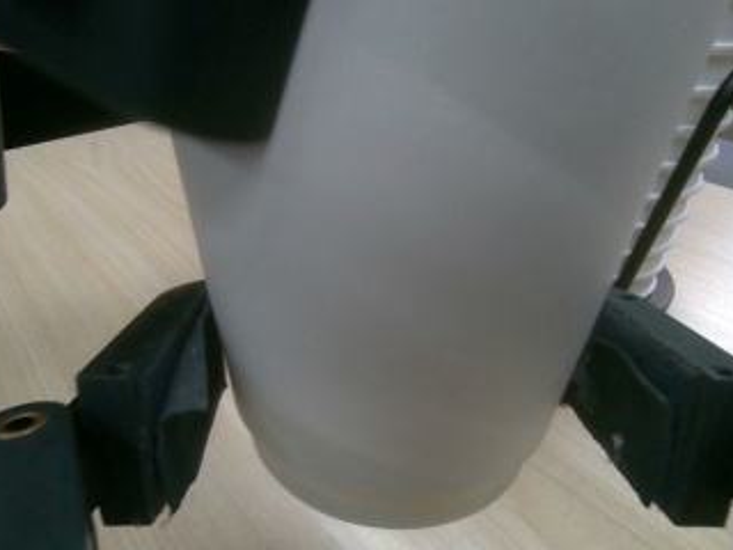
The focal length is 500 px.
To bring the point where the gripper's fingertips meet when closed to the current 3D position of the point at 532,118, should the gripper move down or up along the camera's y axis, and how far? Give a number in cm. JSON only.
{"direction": "up", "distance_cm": 1.9}

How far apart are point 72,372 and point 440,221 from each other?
21.9 centimetres

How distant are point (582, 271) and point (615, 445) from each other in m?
0.039

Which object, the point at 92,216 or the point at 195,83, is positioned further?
the point at 92,216

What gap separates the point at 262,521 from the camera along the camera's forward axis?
0.530ft

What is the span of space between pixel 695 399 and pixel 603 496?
4.98 inches

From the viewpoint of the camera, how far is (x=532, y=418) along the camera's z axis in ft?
0.240

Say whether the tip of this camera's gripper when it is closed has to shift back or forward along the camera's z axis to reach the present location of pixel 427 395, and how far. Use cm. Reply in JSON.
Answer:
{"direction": "back", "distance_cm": 5.0}

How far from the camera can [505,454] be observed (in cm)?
7.5

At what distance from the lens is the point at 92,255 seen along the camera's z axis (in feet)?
0.946

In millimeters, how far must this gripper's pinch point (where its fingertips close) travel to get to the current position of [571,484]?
112

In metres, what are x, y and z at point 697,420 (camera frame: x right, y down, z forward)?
(0.043, 0.019, 0.066)

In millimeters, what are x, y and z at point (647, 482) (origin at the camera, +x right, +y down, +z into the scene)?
(41, 30, 73)

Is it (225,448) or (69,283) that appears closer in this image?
(225,448)

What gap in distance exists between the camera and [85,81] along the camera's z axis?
0.041 meters

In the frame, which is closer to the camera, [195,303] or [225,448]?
[195,303]

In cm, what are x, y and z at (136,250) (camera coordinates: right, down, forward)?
(-13.8, -1.4, 29.3)

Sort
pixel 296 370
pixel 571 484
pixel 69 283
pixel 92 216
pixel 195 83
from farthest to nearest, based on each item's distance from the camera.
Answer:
pixel 92 216, pixel 69 283, pixel 571 484, pixel 296 370, pixel 195 83

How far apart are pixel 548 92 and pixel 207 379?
5.9 cm

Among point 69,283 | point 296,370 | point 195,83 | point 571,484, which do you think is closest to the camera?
point 195,83

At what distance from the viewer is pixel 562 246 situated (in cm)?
5.1

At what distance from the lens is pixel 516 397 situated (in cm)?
6.7

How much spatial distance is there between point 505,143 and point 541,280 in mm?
18

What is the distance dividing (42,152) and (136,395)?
448mm

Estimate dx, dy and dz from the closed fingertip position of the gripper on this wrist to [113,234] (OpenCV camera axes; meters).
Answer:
(-0.164, -0.032, 0.195)

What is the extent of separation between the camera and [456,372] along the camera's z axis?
0.060 m

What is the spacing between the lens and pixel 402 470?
0.071m
